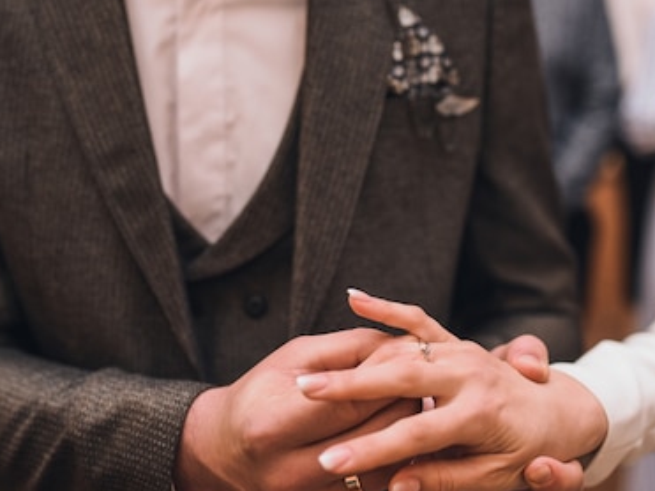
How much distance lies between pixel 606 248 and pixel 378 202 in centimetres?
456

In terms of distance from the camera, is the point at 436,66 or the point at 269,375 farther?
the point at 436,66

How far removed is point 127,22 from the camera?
1.03 m

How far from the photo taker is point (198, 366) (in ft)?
3.41

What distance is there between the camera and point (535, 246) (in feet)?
3.83

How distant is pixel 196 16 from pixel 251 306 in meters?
0.32

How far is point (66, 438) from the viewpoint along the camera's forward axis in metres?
0.96

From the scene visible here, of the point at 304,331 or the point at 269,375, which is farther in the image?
the point at 304,331

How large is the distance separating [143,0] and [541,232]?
20.4 inches

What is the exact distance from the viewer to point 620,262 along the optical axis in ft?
16.3

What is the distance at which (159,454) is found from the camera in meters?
0.93

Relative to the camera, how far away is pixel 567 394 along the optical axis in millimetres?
1024

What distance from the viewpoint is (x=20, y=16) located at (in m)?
1.01

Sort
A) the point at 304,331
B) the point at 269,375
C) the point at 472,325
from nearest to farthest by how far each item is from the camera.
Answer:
the point at 269,375 < the point at 304,331 < the point at 472,325

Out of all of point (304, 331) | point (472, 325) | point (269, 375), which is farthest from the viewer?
point (472, 325)

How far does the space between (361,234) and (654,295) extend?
1745mm

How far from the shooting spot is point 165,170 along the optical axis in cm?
107

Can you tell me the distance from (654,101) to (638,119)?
60 millimetres

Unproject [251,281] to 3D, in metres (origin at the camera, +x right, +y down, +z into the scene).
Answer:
(-0.08, 0.04, 1.06)

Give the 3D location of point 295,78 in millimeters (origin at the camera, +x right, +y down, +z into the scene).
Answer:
(-35, -183, 1091)

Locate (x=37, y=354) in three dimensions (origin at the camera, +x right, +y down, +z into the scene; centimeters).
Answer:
(-32, 12, 112)

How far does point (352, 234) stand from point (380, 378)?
241 millimetres

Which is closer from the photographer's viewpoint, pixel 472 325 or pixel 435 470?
pixel 435 470
